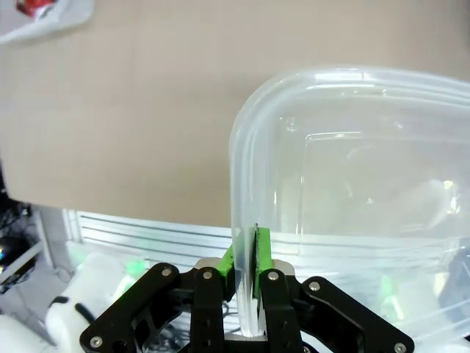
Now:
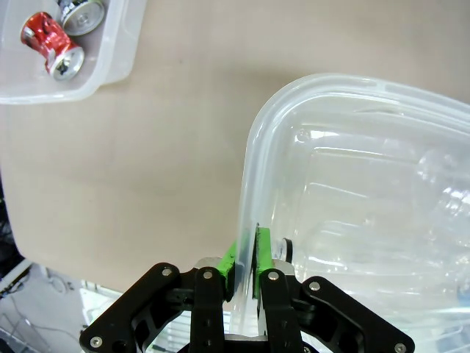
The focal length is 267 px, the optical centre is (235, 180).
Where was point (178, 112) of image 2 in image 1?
[128, 36]
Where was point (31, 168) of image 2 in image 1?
[21, 107]
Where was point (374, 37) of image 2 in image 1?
out of view
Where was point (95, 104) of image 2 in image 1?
[70, 44]
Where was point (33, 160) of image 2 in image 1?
[23, 100]
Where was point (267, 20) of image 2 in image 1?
out of view
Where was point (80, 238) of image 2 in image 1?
[56, 162]
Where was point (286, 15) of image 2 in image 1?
out of view
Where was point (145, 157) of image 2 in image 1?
[105, 75]
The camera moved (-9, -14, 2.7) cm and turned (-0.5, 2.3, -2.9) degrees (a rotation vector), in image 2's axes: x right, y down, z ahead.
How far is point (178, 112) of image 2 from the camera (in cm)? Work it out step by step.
Match in image 1: (128, 36)
Lens distortion: too large to triangulate
Depth by eye: about 28.8 cm
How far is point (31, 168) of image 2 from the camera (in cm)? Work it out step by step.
Match in image 1: (21, 107)
Lens distortion: too large to triangulate
Depth by eye: about 32.5 cm
